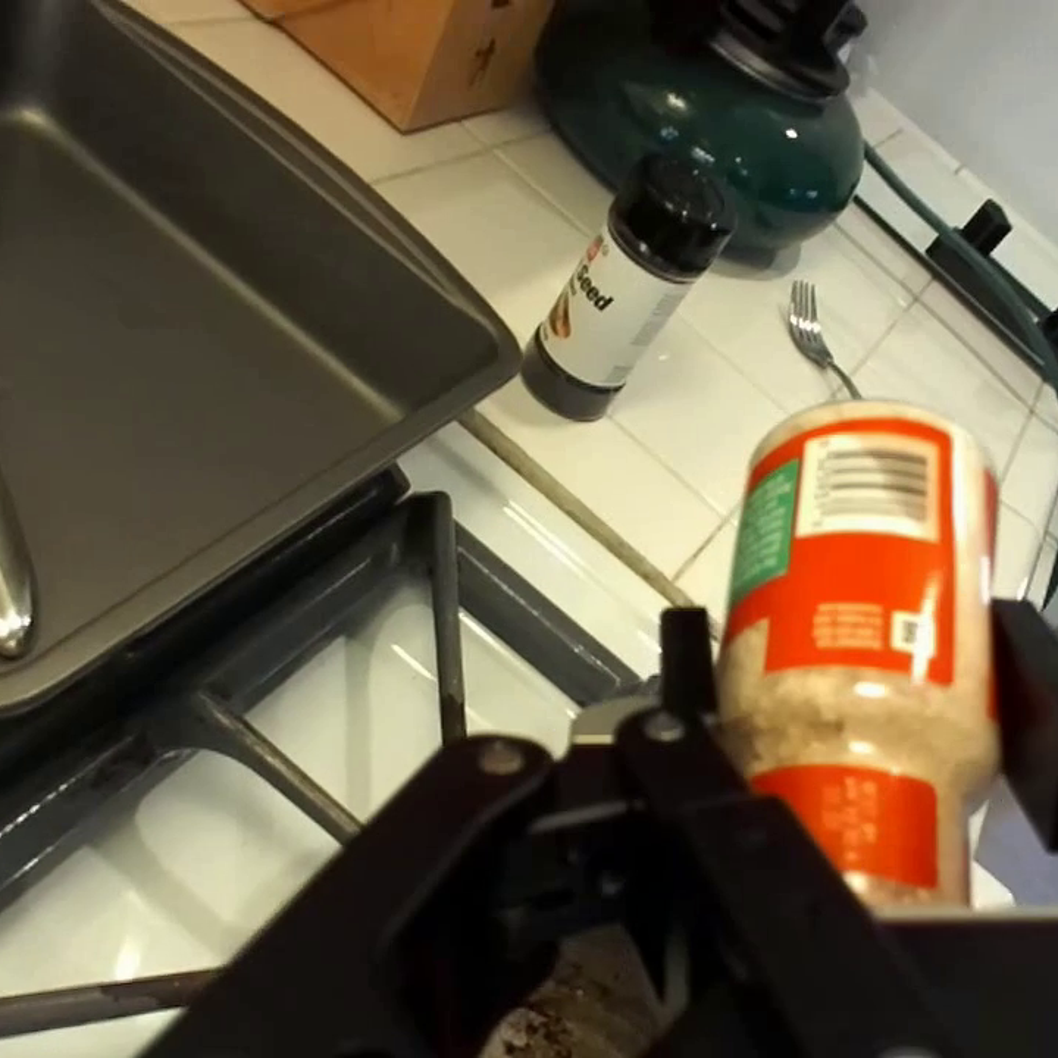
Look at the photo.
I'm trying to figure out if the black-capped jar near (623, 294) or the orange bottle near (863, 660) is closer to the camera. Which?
The orange bottle.

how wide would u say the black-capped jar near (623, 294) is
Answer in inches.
1.6 in.

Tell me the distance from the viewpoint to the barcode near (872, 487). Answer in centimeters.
15.7 cm.

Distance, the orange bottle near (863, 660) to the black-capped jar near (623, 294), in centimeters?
30.5 cm.

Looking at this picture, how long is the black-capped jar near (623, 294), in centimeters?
11.6 cm.

